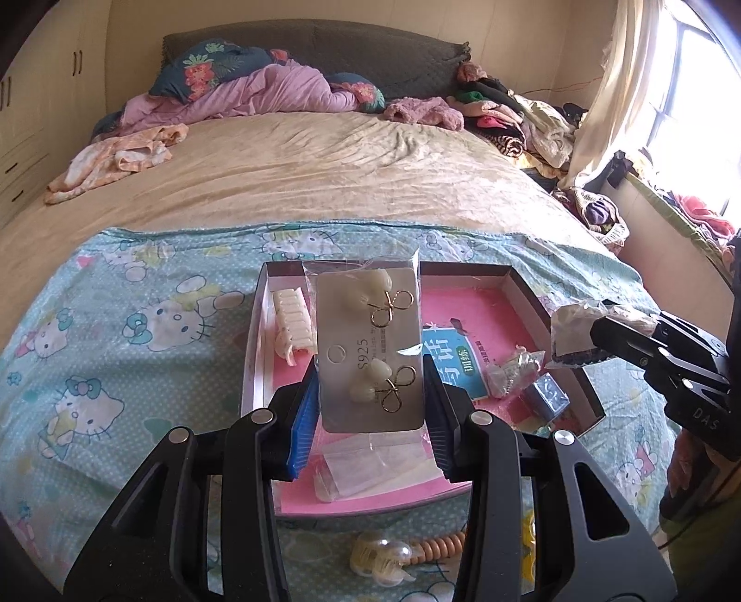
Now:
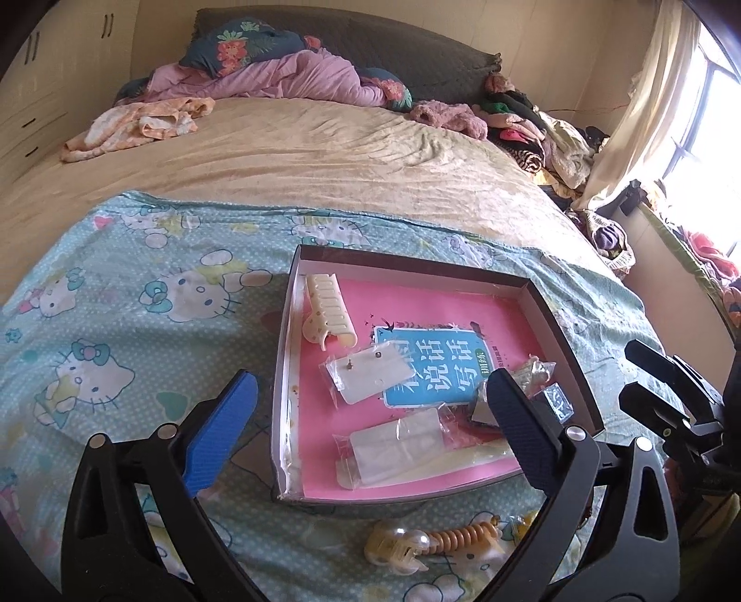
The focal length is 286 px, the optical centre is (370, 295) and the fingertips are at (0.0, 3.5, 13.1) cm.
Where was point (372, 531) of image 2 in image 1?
[355, 543]
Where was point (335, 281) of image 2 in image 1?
[300, 295]
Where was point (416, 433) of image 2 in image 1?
[392, 442]
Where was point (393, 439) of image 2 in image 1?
[367, 449]
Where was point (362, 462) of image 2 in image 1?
[338, 474]
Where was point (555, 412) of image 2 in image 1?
[548, 404]
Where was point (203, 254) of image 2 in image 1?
[178, 282]
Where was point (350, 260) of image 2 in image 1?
[317, 271]
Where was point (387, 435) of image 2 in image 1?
[361, 445]
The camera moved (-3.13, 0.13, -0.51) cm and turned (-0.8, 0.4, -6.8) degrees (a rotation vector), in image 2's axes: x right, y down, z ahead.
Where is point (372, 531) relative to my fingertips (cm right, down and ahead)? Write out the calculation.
In image 1: (355, 543)
Lens distortion: too large to triangulate
Depth ≈ 14.4 cm
Right of the camera ≈ 0.2 cm
Down from the camera ≈ 16.0 cm
From the fingertips = (right, down, depth) − fingertips = (0.2, 16.0, 14.4) − (0.0, 3.5, 13.1) = (0.2, 12.5, 1.3) cm
Is that point where the fingertips would close? no
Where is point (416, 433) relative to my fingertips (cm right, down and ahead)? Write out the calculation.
In image 1: (392, 442)
Lens distortion: too large to triangulate
Depth ≈ 18.6 cm
Right of the camera ≈ 3.3 cm
Down from the camera ≈ 9.9 cm
From the fingertips = (right, down, depth) − fingertips = (3.3, 9.9, 18.6) − (0.0, 3.5, 13.1) = (3.3, 6.4, 5.5) cm
Is that point where the fingertips would close? no
